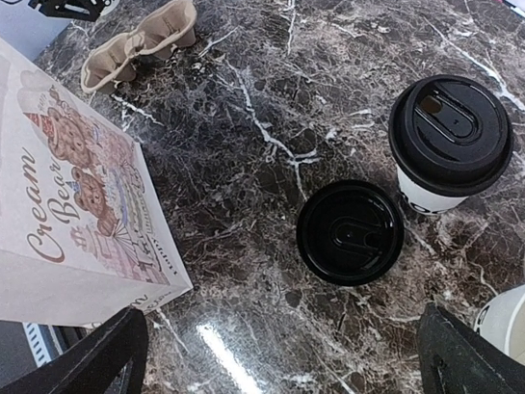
the black lid @ <351, 225> breadth (millimeters) ... 88
direct distance the black lid @ <351, 225>–the bag @ <79, 249> (millimeters) ... 216
